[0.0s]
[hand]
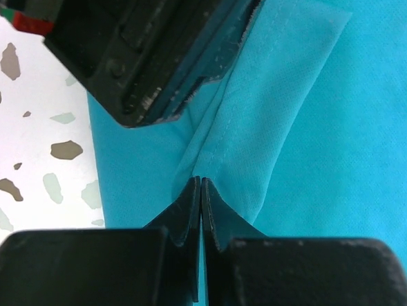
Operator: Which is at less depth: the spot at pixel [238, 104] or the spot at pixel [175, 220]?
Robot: spot at pixel [175, 220]
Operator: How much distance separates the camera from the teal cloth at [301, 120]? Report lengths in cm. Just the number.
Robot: 16.9
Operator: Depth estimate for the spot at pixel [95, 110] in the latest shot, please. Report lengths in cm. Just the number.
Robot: 16.1
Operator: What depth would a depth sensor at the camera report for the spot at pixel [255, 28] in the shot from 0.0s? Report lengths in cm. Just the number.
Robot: 14.7
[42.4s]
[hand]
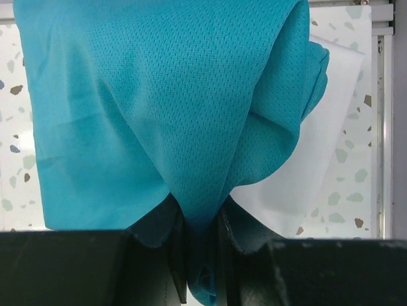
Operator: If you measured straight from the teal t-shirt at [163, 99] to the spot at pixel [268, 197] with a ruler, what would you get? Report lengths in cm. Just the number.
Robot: 18.6
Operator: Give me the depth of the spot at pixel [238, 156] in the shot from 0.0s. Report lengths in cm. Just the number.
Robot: 16.1
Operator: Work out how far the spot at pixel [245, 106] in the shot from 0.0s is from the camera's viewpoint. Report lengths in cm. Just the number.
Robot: 15.7
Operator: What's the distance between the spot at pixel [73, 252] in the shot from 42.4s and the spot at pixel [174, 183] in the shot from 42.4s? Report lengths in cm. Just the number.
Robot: 8.3
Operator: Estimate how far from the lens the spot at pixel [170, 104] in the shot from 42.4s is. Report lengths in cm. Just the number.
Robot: 10.5
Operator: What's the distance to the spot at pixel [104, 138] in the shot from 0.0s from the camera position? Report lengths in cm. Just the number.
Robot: 16.3
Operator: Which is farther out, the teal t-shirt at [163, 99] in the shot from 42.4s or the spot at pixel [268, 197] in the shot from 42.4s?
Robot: spot at pixel [268, 197] in the shot from 42.4s
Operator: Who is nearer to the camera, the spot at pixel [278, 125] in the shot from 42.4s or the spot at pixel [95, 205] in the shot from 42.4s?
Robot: spot at pixel [278, 125] in the shot from 42.4s
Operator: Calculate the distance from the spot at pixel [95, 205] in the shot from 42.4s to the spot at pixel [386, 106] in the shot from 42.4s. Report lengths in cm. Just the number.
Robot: 38.0
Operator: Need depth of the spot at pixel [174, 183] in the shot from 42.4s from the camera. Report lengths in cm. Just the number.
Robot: 11.4
